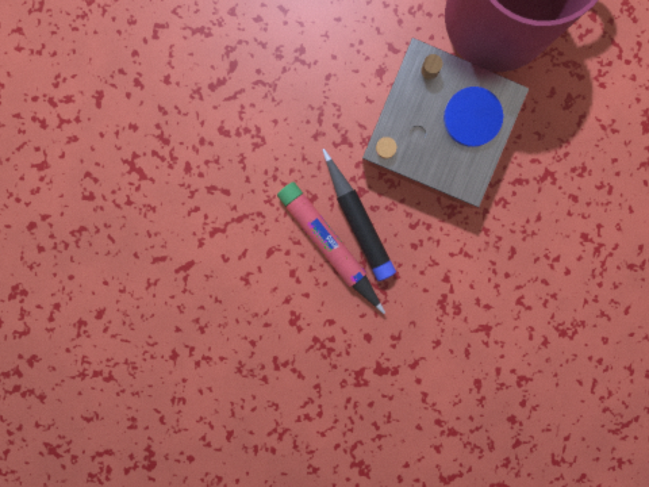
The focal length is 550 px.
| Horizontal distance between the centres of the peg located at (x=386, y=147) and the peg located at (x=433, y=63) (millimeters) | 69 |
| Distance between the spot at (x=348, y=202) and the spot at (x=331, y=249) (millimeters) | 40 |
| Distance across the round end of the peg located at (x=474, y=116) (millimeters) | 45 |
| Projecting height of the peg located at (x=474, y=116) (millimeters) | 7 |
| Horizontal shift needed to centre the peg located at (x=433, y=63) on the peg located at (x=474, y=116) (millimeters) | 49 |
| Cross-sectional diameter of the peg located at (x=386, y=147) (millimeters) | 15 |
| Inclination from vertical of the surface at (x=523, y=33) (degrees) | 0 |
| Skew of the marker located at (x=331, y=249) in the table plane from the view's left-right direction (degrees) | 52 |
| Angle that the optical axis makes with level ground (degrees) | 85 |
